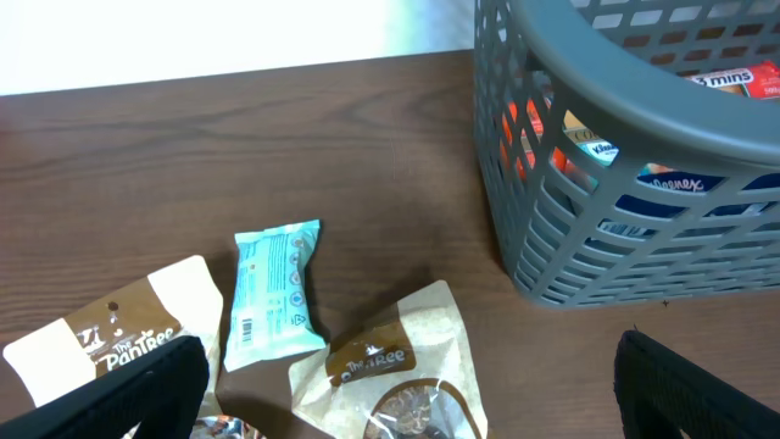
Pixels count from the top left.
Does the gripper lie to the right of the teal packet in the frame? -> yes
Does 9 centimeters of forward motion undershoot the teal packet, in terms of where the gripper's fingertips end up? -> yes
Looking through the camera, how would the teal packet at (272, 333) have to move, left/right, up/down and forward/back, to end up at the tan PanTree pouch at (385, 385)? In cm, please. -> right by 9.5, down by 2.7, back by 4.0
